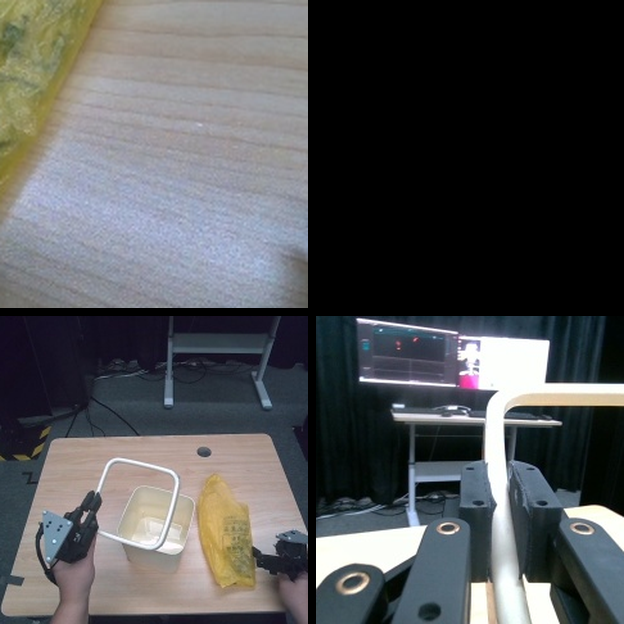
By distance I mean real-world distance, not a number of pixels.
<question>I'm wondering how far point (269, 223) is from point (48, 58). A rough figure will do.</question>
<answer>3 inches</answer>
<question>I'm wondering how far point (235, 277) is from point (252, 189). A rough figure will do.</question>
<answer>1 inch</answer>
<question>From the viewpoint of this shot, is point (124, 283) under 2.6 inches away?</question>
<answer>no</answer>
<question>If I'm looking through this camera, how far away is point (269, 223)? A rough figure will do.</question>
<answer>4 inches</answer>
<question>What depth would a depth sensor at the camera report for point (123, 280)? A rough figure will do.</question>
<answer>4 inches</answer>
